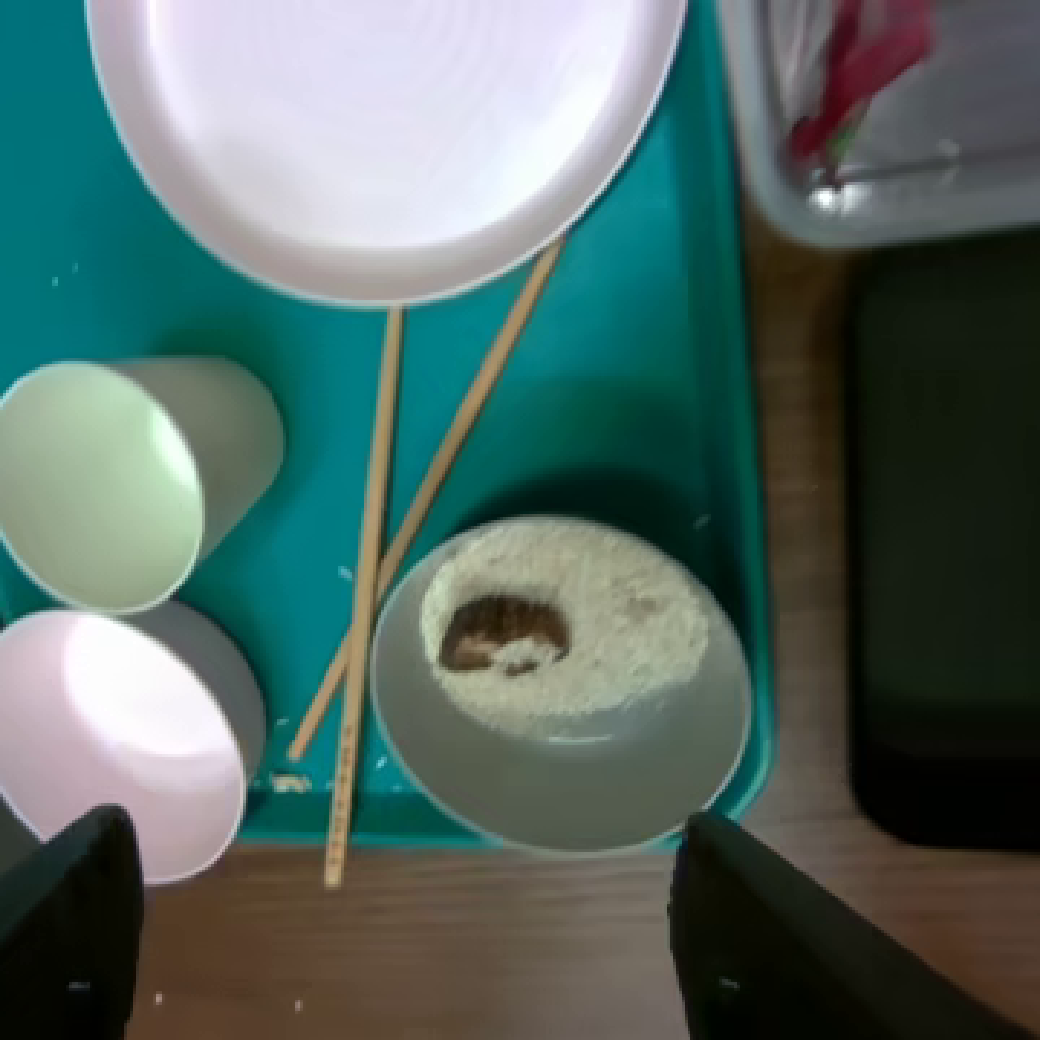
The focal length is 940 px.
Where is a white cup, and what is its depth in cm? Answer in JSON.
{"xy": [131, 449], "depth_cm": 28.7}
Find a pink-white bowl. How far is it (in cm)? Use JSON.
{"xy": [117, 703], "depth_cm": 40.4}
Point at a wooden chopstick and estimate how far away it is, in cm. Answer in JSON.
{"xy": [498, 359], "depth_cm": 31.1}
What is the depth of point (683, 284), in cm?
29.0
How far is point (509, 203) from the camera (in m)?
0.291
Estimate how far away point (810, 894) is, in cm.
7.4
